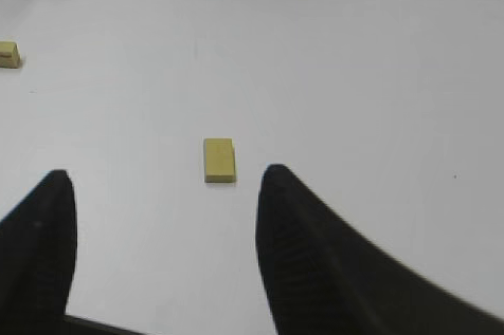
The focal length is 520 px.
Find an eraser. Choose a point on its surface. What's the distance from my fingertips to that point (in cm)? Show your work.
Where the fingertips would meet: pixel (170, 208), depth: about 12.1 cm
Eraser: pixel (218, 150), depth: about 37.7 cm
Forward = object depth - fingertip depth = 37.7 - 12.1 = 25.6 cm
Right of the fingertips: about 3.3 cm
Down from the fingertips: about 1.1 cm
Distance = sqrt(forward^2 + right^2 + down^2) = sqrt(25.6^2 + 3.3^2 + 1.1^2) = 25.8 cm
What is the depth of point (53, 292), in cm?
9.9
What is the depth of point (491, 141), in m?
0.401
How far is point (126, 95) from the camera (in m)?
0.420
